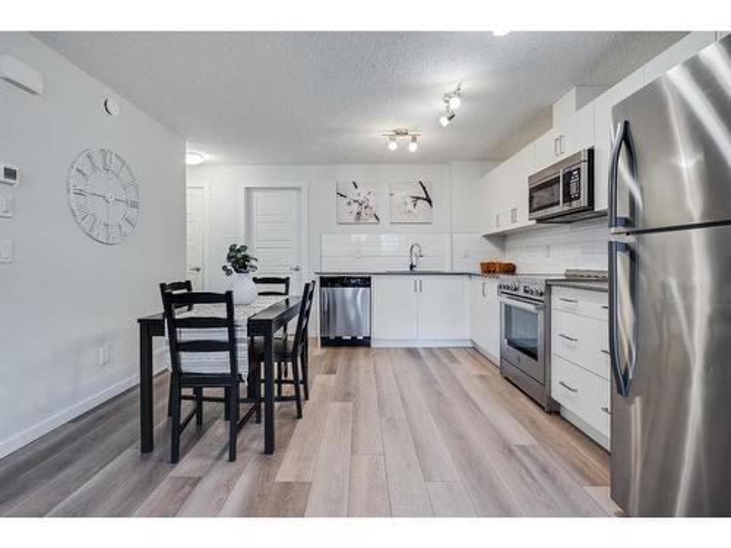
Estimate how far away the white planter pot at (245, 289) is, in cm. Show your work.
Edges: (243, 273), (243, 305)
True span ≈ 21.9 cm
Span in pixels = 305 - 273 = 32 px
Focal length ≈ 410 px
Distance from the camera = focal length * true span / span in pixels = 410 * 21.9 / 32 = 280.6 cm
